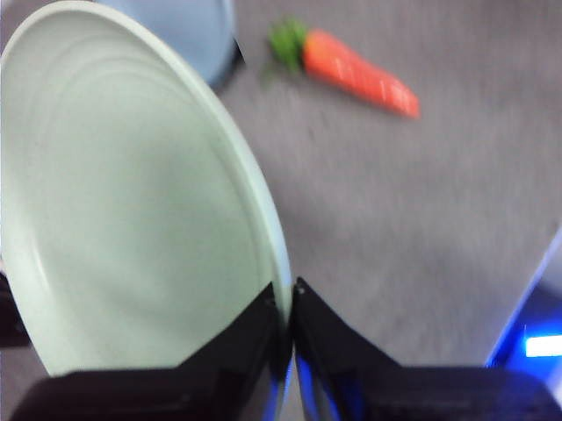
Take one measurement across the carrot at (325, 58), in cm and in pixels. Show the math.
True span: about 18.6 cm
Endpoints: (269, 35), (414, 95)
Apparent span = sqrt((414 - 269)^2 + (95 - 35)^2) = 157 px
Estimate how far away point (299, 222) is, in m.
0.411
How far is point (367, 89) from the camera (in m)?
0.422
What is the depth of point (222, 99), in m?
0.477
